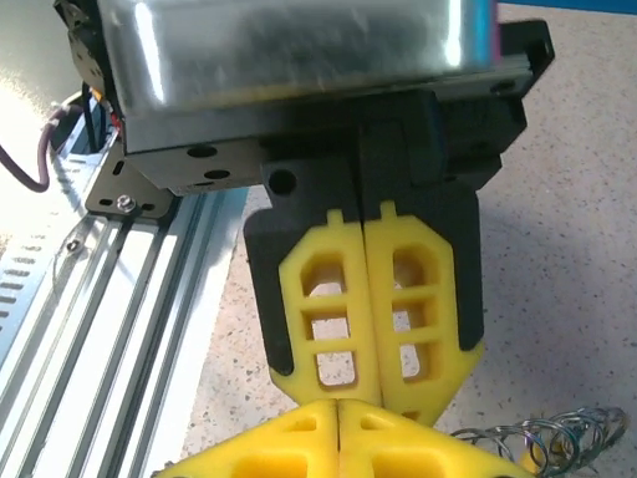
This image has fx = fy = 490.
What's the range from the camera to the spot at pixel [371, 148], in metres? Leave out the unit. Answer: 0.110
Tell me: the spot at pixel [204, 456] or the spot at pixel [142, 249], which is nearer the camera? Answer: spot at pixel [204, 456]
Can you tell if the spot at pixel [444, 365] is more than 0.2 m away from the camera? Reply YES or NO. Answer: NO.
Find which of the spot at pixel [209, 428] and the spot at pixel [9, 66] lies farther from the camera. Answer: spot at pixel [9, 66]
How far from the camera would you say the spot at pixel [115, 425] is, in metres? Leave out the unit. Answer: 0.313
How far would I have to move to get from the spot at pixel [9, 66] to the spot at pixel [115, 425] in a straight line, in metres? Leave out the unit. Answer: 0.387
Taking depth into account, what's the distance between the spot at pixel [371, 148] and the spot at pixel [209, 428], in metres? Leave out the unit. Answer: 0.256
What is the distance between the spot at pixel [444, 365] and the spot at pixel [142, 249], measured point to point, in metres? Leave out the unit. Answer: 0.313
